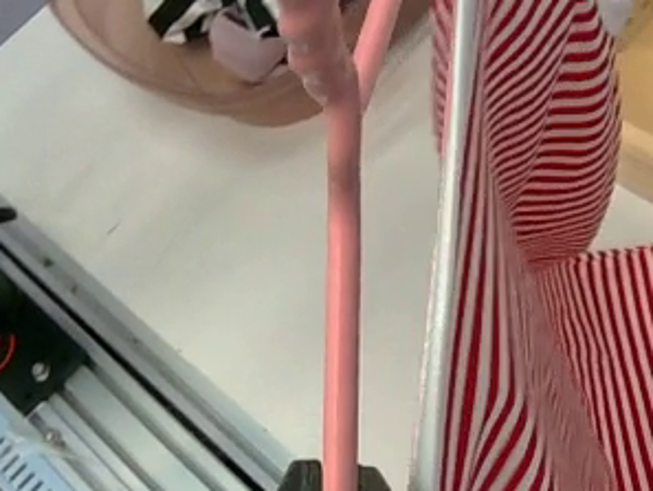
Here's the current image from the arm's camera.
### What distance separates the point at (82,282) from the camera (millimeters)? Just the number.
729

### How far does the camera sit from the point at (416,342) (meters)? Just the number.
0.622

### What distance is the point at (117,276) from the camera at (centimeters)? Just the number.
72.2

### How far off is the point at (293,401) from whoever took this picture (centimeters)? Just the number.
62.0

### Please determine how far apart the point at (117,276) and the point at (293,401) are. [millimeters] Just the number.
201

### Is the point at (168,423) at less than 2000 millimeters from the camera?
yes

